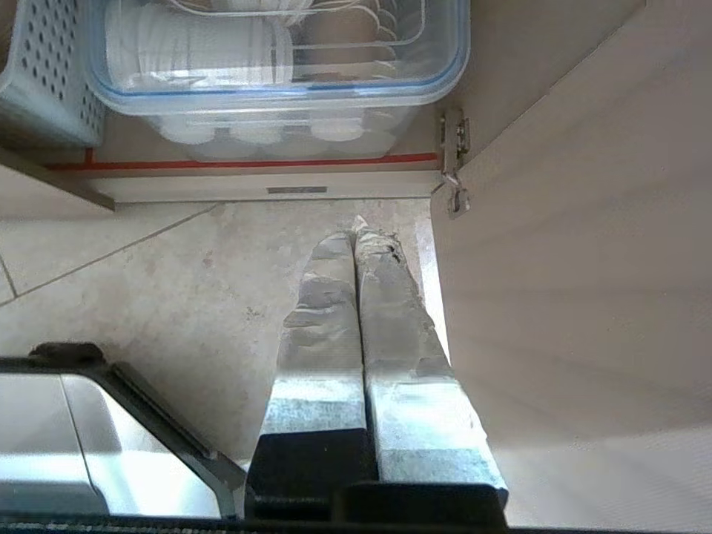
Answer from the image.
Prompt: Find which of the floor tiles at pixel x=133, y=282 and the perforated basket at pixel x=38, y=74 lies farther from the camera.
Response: The floor tiles is the farther one.

